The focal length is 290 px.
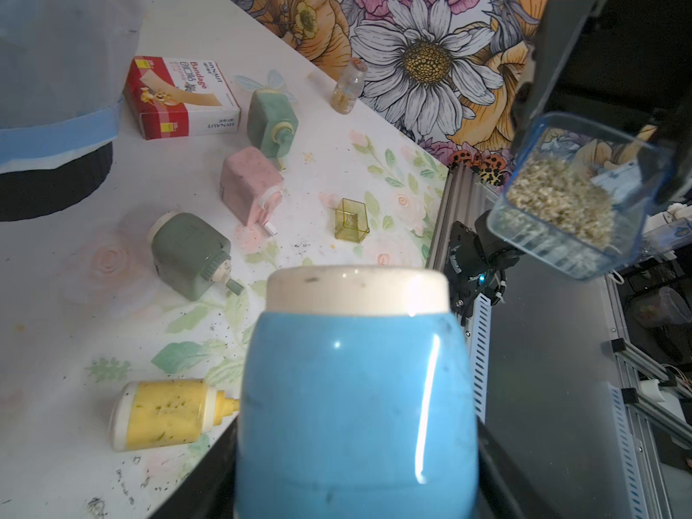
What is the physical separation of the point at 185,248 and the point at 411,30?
0.609 m

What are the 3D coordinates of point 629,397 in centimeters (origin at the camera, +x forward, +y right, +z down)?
(61.1, 61.3, 27.9)

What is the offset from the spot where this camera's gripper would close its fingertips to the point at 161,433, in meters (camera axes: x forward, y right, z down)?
(0.141, -0.147, 0.079)

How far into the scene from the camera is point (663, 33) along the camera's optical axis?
0.438 feet

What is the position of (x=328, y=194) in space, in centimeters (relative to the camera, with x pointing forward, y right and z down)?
(51.7, -3.0, -10.9)

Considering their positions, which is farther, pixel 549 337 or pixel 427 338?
pixel 549 337

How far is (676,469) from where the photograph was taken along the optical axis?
0.620m

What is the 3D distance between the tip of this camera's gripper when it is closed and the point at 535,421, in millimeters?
550

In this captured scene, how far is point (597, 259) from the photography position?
0.110 metres

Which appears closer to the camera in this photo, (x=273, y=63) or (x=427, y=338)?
(x=427, y=338)

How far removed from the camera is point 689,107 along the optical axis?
0.115 meters

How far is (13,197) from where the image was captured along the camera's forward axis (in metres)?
0.296

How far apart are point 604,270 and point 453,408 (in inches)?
3.79

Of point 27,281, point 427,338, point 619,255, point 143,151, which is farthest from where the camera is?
point 143,151

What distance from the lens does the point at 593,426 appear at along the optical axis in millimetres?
543

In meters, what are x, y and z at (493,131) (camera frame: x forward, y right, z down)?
(0.672, 0.352, -0.288)

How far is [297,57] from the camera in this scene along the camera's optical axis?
2.139ft

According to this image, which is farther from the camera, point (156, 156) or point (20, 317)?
point (156, 156)

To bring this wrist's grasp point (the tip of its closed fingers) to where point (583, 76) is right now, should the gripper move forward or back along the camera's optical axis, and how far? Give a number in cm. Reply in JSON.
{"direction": "forward", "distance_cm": 6.8}

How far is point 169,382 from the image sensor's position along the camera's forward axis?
0.253 meters

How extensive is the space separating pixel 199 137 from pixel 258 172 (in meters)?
0.158

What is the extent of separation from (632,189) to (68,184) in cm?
46.9

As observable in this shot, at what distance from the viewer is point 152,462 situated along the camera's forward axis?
0.288 meters

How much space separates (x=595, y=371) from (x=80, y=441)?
33.57 inches

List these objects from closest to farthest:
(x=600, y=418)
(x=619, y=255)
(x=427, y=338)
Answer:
(x=427, y=338) → (x=619, y=255) → (x=600, y=418)

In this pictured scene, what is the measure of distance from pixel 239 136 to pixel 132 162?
15.8 cm

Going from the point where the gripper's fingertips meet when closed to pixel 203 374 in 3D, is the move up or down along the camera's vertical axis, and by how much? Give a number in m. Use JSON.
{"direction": "down", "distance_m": 0.070}
